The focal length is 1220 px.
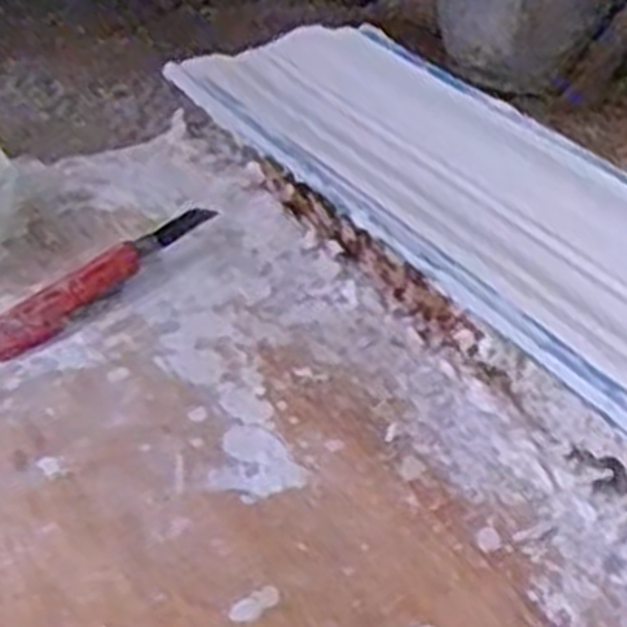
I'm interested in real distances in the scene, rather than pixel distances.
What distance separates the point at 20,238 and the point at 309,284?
0.21m

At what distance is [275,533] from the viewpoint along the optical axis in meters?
0.62

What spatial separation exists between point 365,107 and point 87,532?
1.522 ft

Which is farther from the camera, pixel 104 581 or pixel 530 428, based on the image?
pixel 530 428

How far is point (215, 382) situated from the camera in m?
0.73

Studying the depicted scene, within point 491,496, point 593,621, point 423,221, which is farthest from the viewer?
point 423,221

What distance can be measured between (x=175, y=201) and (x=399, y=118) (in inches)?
7.20

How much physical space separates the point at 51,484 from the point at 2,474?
0.099 feet

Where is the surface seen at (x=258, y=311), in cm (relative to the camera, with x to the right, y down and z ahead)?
(-3.6, -0.1, 80.2)

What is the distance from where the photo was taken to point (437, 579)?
597 millimetres

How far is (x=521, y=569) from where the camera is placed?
1.986ft

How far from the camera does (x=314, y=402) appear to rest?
0.72 meters

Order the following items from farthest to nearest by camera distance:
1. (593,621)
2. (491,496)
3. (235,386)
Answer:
(235,386) → (491,496) → (593,621)

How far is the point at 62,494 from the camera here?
2.096ft

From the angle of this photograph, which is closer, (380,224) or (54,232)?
(380,224)

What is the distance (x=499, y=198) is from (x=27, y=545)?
1.329ft

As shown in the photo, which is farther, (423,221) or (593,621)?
(423,221)

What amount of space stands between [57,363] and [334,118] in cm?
31.2

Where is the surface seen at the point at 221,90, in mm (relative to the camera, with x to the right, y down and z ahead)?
(-76, -183, 1010)

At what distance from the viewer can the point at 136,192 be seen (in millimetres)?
959

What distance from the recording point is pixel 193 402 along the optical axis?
2.352 ft

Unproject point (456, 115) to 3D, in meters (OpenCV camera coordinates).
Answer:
(0.108, -0.150, 0.940)

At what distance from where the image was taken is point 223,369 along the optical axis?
0.74m
